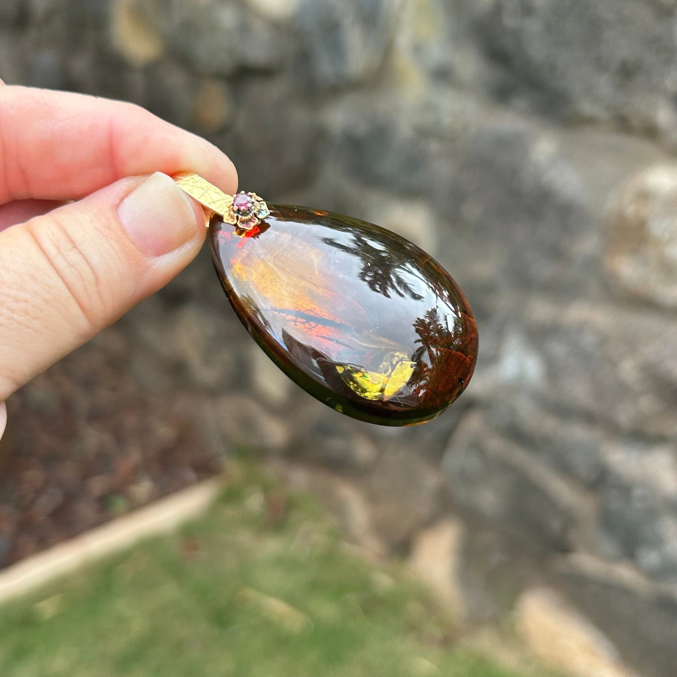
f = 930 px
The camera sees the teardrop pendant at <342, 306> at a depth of six inches.
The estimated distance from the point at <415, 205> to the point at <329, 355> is three inches.
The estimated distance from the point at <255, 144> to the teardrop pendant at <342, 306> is four inches.
